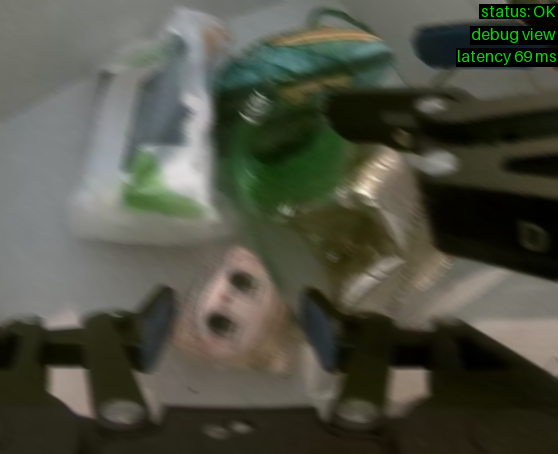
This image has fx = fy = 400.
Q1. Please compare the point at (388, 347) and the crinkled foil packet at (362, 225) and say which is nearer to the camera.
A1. the point at (388, 347)

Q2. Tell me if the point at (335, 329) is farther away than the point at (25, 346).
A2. yep

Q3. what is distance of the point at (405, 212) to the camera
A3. 0.161 meters

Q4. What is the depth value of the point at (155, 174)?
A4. 0.132 meters

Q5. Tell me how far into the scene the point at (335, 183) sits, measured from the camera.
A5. 0.159 meters

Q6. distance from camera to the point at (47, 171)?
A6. 0.167 meters

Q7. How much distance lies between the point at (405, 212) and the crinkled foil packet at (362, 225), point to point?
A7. 0.020 meters

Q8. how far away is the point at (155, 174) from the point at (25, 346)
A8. 0.075 meters

